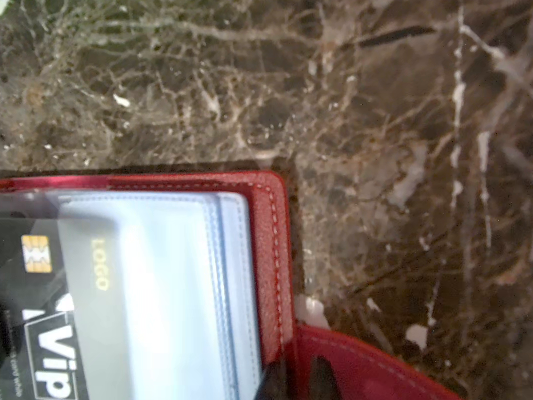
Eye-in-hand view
To place a caption next to the black VIP card located at (51, 341) inside the gap between the black VIP card located at (51, 341) and the gripper, should it sit to the left or right of the black VIP card located at (51, 341)?
A. right B. left
A. right
Suppose the image is mirrored top-to-bottom; is the black VIP card located at (51, 341) then positioned higher in it than the translucent pocket located at (98, 268)?
A. yes B. no
A. yes
